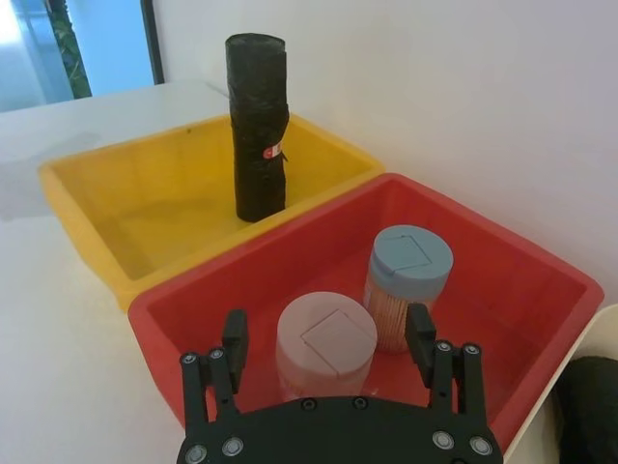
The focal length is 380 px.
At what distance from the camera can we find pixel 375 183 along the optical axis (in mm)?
318

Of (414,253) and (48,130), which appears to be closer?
(414,253)

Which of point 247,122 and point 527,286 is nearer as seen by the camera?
point 527,286

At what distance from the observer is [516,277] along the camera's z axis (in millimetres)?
276

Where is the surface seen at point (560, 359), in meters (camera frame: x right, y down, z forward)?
(0.128, 0.065, 0.193)

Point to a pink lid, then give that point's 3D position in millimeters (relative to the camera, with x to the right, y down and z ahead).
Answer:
(326, 338), at (8, 51, 182)

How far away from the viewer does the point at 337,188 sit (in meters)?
0.306

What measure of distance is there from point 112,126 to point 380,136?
1.158ft

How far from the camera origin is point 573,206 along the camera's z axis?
29.4 centimetres

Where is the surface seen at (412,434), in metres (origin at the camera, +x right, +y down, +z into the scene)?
(0.027, 0.054, 0.101)

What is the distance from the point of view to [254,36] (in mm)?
290

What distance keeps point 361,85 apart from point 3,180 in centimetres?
39.3

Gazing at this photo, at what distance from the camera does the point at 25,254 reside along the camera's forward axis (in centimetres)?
32.4

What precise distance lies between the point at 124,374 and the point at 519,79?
35.5 cm

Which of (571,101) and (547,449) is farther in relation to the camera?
(571,101)

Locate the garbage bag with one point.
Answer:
(259,125)

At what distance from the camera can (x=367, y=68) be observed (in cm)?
38.7

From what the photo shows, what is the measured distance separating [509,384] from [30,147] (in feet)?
1.797

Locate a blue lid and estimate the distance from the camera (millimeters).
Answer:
[413,259], 229 millimeters

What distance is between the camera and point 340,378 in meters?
0.172
